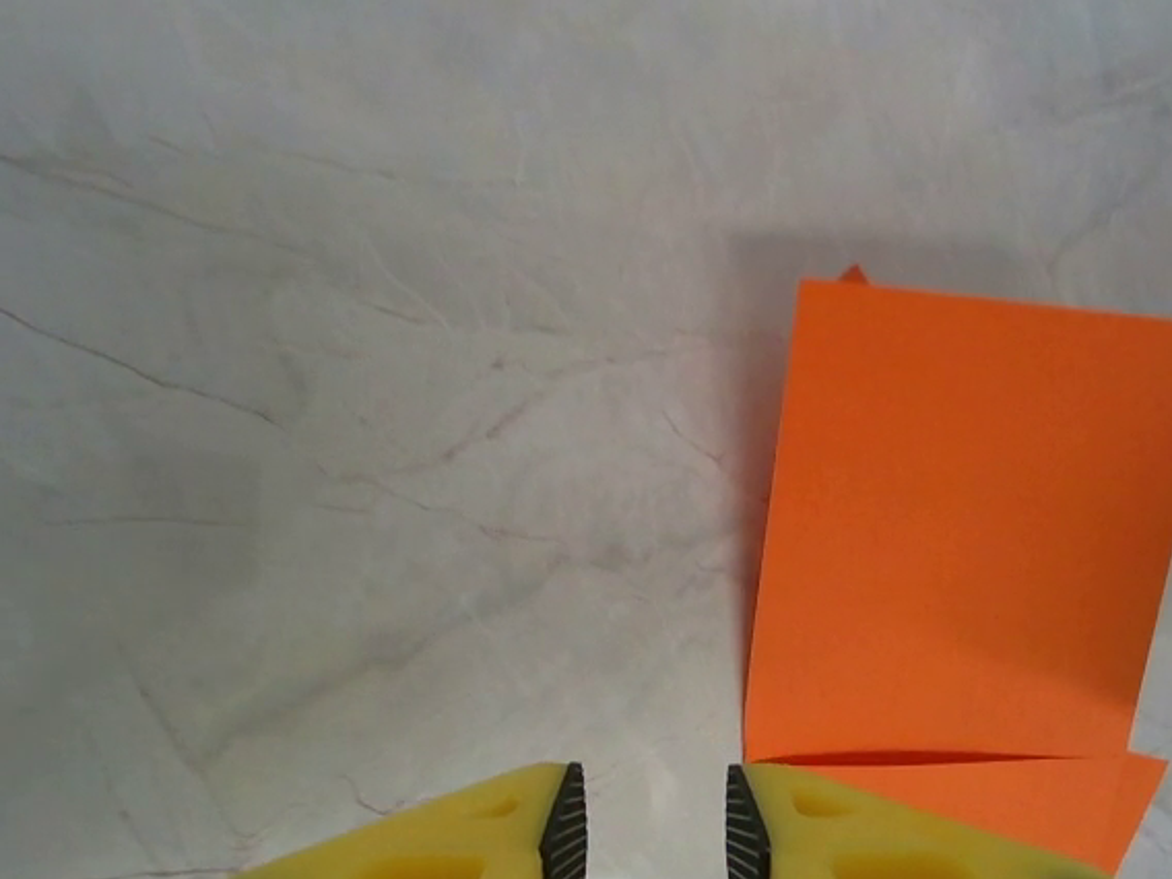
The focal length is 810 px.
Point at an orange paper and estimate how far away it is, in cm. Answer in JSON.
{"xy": [983, 463], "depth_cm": 15.9}
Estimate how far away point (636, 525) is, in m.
0.156
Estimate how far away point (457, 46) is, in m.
0.140
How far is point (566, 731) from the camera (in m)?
0.147
